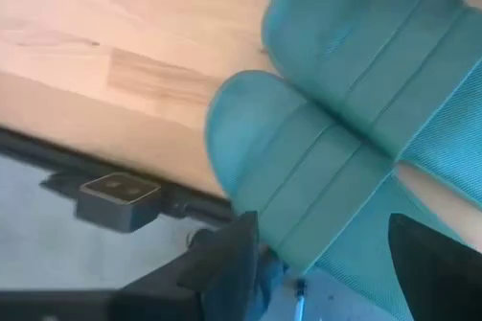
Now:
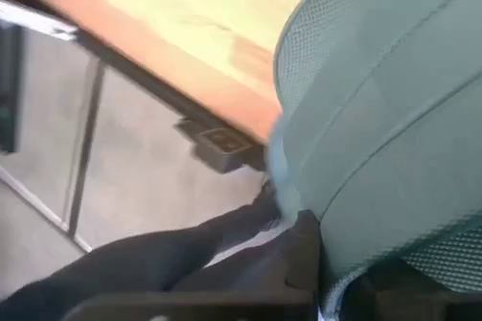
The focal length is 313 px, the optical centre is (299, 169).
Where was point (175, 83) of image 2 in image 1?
[33, 131]
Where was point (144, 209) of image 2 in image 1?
hidden
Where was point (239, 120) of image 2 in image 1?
[138, 158]
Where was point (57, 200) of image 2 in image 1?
out of view
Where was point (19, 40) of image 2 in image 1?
out of view
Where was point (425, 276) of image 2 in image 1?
on the gripper
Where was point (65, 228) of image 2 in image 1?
out of view
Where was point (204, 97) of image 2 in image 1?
[81, 139]
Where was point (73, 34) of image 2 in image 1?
out of view
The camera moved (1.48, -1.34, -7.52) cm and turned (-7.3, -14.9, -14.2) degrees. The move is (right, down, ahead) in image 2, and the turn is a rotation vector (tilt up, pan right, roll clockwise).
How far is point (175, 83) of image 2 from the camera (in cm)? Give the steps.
Same point in image 1: (33, 131)
Lens distortion: small
Corrected for the turn = (33, 131) rotated by (7.3, 14.9, 14.2) degrees = (162, 51)
Disparity in y = 51 - 83 = -32 px
Pixels from centre = 51 - 169 = -118 px
Depth = (focal length × move down - pixels from centre × move ahead) / disparity = (313 × (-1.34) - (-118) × (-7.52)) / (-32) = (-419.42 - 887.36) / (-32) = -1306.78 / (-32) = 40.8 cm
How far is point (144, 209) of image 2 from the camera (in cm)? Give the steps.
Same point in image 1: hidden, so can't triangulate
Depth ≈ 171.9 cm
